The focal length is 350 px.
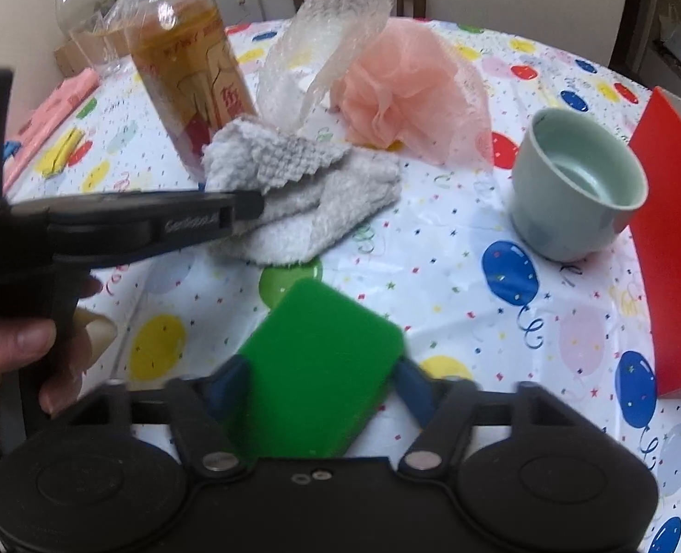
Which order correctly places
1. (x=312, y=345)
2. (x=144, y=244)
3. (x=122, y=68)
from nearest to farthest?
(x=144, y=244)
(x=312, y=345)
(x=122, y=68)

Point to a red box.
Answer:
(668,244)

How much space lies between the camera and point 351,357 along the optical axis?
144 millimetres

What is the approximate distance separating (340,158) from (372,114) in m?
0.044

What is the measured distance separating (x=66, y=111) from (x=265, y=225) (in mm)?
536

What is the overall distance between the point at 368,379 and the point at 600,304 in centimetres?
16.6

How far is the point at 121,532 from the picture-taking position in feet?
0.111

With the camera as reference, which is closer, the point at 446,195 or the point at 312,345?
the point at 312,345

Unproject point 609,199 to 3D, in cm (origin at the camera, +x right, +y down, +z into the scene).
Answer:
(18.1, -5.2, 17.3)

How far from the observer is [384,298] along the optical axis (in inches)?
7.72

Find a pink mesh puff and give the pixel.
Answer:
(403, 97)

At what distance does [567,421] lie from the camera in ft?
0.239

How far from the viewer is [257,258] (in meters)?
0.213

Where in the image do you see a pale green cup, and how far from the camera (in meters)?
(574, 184), 0.138 meters

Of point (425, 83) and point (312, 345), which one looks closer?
point (312, 345)

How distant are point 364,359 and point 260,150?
0.434 feet

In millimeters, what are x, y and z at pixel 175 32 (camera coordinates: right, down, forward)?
(-91, -139, 142)

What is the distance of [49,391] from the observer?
9.8 centimetres

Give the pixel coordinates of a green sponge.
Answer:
(316, 377)

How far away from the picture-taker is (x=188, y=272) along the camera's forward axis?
22.1cm

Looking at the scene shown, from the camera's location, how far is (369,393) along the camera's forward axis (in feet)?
0.446
